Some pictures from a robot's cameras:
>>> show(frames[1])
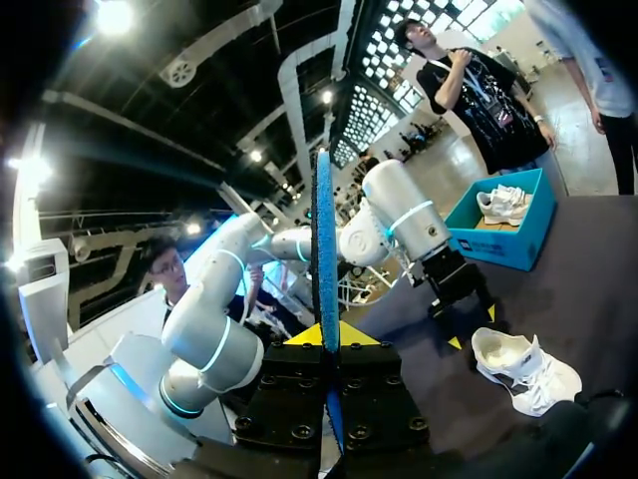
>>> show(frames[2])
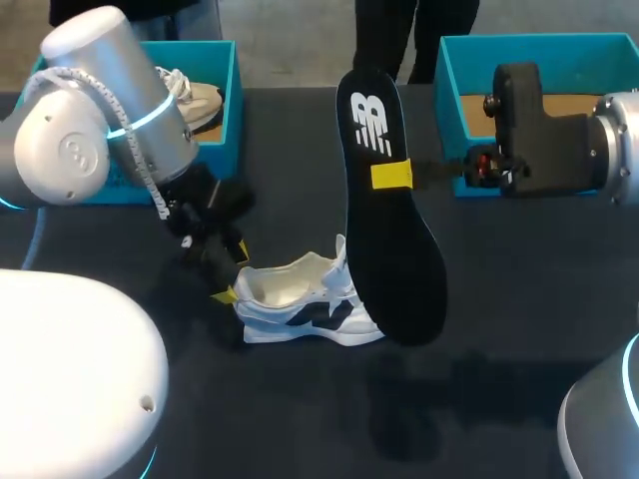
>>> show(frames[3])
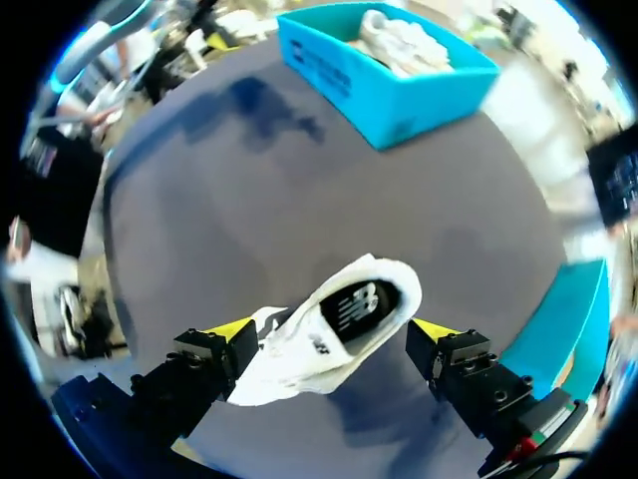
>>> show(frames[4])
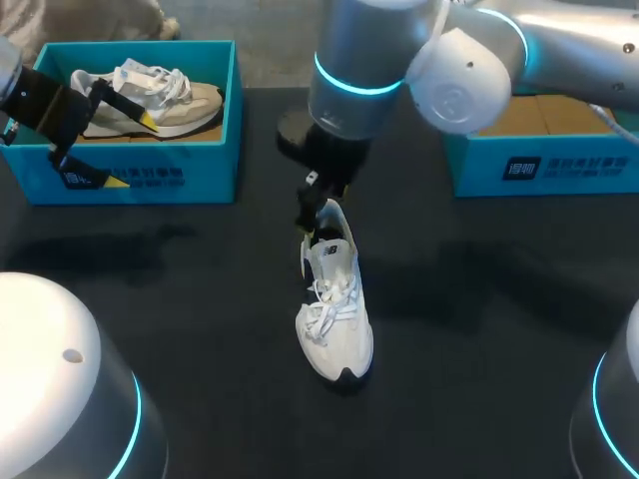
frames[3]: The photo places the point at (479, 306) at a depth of 0.8 ft.
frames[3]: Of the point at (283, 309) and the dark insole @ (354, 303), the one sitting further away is the point at (283, 309).
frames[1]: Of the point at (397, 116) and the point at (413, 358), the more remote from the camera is the point at (397, 116).
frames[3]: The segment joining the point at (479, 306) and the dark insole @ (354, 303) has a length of 0.7 ft.
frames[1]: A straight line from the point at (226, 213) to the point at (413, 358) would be 22.8 ft long.
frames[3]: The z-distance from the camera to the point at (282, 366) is 0.5 ft.
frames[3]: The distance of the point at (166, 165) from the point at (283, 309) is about 1.3 ft.
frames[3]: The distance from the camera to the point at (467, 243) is 0.9 ft.
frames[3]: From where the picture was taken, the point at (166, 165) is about 1.0 ft away.
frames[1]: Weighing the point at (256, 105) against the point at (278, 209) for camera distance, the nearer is the point at (256, 105).
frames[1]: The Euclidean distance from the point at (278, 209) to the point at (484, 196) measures 23.6 ft.
